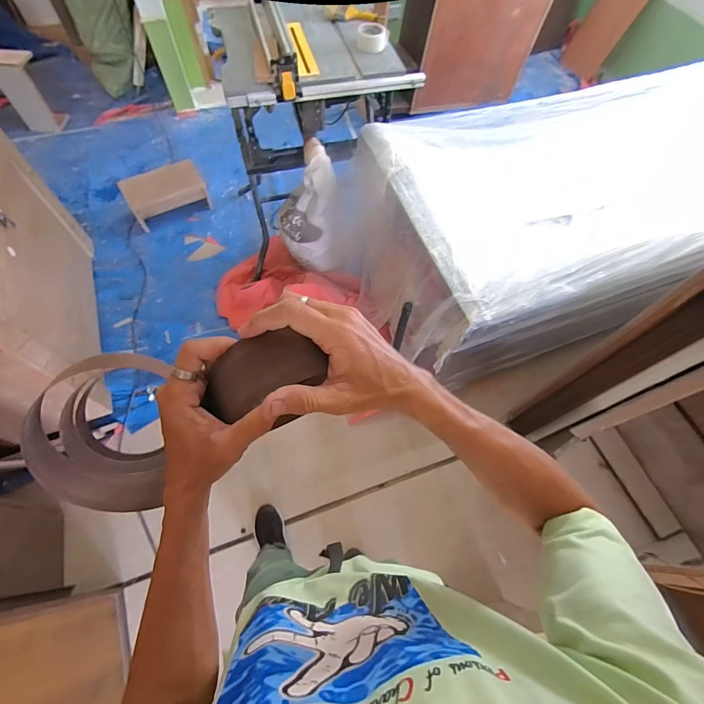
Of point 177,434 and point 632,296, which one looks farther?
point 632,296

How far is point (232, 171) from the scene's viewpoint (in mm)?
2359

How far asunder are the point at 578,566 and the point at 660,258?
1114mm

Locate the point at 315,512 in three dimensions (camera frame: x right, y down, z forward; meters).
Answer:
(-0.141, 0.618, 1.400)

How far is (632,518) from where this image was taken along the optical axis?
1397 mm

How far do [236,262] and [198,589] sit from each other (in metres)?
1.81

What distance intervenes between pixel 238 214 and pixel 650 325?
199.2 cm

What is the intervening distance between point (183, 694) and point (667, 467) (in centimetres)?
120.5

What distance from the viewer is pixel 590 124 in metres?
1.51

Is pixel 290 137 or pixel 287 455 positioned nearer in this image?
pixel 287 455

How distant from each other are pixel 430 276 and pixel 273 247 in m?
1.05

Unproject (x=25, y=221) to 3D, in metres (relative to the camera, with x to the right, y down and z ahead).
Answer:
(-1.164, -0.467, 1.302)

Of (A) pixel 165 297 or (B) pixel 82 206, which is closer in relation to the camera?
(A) pixel 165 297

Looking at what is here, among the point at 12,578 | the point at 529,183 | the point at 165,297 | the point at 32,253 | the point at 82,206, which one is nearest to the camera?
the point at 12,578

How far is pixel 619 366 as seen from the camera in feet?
3.36

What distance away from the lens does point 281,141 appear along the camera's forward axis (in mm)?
2367

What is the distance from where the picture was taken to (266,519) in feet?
4.31

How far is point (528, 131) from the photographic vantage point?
151.5 centimetres

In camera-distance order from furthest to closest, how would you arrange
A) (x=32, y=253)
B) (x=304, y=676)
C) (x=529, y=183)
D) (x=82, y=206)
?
(x=82, y=206) > (x=529, y=183) > (x=32, y=253) > (x=304, y=676)

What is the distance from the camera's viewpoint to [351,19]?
1.41 m

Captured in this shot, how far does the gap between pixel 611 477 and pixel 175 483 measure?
1676mm

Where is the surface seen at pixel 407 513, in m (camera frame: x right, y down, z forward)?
(0.213, 0.627, 1.412)

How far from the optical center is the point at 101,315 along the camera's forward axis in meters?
1.75
